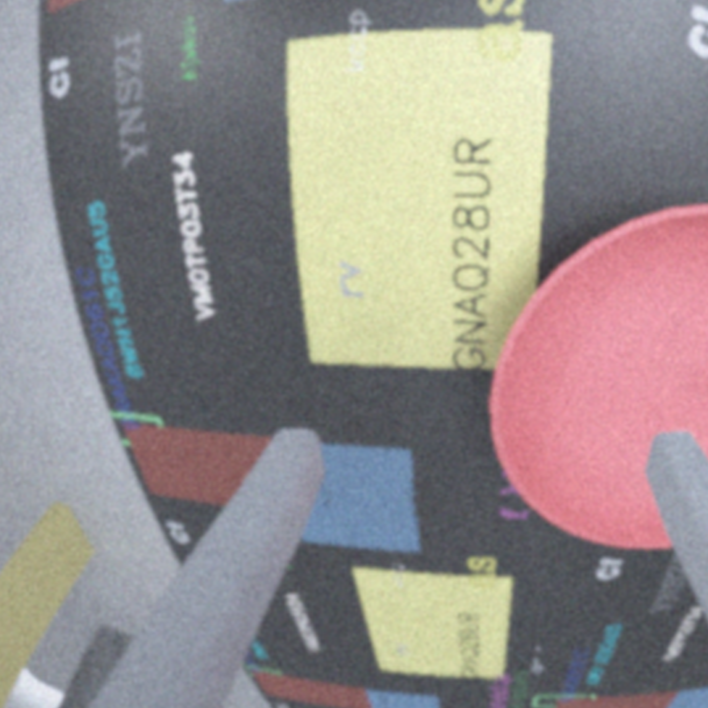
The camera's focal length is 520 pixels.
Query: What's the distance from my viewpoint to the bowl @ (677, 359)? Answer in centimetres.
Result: Estimated at 20.7 cm.
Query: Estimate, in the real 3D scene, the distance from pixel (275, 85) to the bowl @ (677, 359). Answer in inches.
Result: Estimated: 8.8 in.
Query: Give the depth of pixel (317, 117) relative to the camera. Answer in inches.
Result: I'd say 8.2 in.
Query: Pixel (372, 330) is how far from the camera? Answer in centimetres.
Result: I'd estimate 24.8 cm.
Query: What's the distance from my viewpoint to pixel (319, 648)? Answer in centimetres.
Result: Its depth is about 41.1 cm.
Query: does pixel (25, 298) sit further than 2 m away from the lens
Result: No.
